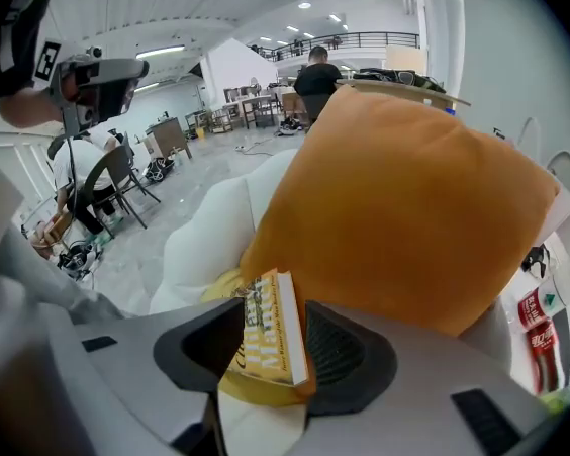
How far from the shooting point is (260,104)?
116.80 inches

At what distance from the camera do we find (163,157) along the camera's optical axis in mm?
1871

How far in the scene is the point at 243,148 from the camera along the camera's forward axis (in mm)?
2120

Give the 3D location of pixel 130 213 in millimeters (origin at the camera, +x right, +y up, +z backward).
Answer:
(-1656, 149, -1194)

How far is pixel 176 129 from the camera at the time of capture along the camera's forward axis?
1.85m

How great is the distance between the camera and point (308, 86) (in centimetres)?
108.0

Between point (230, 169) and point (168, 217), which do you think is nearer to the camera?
point (168, 217)

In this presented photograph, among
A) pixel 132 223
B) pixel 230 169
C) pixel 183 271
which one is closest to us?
pixel 183 271

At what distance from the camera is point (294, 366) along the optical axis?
0.496 feet

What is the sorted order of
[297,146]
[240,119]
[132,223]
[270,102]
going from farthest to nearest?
1. [240,119]
2. [270,102]
3. [297,146]
4. [132,223]

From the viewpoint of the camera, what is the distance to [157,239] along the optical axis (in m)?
0.91

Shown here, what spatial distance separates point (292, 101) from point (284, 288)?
3.38 m

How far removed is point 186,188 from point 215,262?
143.4cm

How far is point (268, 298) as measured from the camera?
0.694ft

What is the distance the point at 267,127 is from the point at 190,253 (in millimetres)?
3798

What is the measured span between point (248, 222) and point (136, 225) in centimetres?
136.5

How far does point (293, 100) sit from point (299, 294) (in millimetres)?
3366

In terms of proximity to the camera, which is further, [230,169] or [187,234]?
[230,169]

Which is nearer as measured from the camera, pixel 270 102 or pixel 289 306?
pixel 289 306

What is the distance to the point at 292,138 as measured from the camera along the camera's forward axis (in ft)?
7.66

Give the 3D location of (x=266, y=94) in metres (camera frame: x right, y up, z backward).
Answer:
(-0.397, 3.239, -2.990)

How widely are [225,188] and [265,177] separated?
0.425ft

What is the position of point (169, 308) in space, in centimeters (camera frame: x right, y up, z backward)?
(-31.4, -22.6, -32.7)
